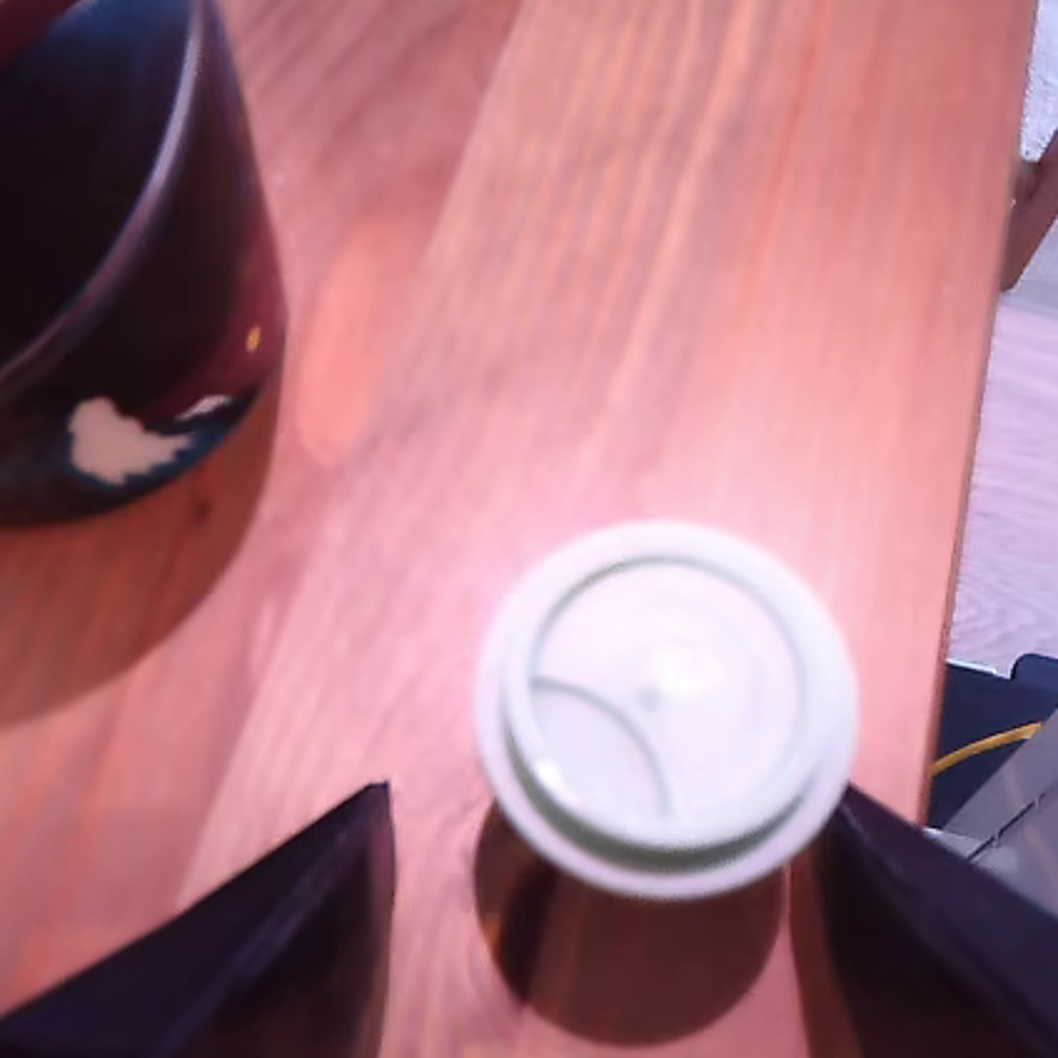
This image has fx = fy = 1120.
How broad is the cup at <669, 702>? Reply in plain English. Something like 3.6cm.
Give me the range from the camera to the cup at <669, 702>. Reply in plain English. I'd say 10.4cm.
